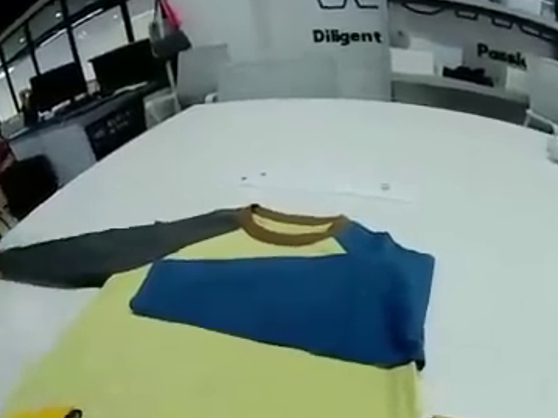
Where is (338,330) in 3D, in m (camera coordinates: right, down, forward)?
(0.053, 0.102, 0.265)

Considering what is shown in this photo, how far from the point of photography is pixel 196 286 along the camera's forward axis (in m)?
0.323

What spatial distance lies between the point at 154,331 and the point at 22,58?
222.40 inches

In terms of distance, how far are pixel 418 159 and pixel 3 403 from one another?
28.20 inches

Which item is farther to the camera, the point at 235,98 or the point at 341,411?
the point at 235,98

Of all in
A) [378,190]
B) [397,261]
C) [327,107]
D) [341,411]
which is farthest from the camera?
[327,107]

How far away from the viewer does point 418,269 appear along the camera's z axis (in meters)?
0.313

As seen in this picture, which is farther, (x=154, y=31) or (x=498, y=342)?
(x=154, y=31)

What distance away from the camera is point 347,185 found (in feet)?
1.617

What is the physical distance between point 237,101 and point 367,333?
101.2 cm

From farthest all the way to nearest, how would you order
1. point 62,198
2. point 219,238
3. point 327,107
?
1. point 327,107
2. point 62,198
3. point 219,238

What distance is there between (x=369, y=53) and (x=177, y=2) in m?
1.545

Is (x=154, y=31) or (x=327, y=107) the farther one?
(x=154, y=31)

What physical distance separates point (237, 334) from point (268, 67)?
1.056 m

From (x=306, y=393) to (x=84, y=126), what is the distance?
87.66 inches

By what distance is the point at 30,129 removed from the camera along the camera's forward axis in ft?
6.668

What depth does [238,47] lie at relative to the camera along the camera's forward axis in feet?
7.717

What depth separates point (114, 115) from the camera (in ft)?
6.839

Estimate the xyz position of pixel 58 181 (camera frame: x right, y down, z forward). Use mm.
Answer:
(-1668, -290, 2109)

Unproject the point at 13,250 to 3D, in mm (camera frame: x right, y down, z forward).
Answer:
(-468, 52, 439)

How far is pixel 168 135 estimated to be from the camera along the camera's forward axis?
2.824ft

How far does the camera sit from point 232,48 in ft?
7.750

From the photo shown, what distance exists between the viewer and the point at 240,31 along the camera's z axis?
89.91 inches
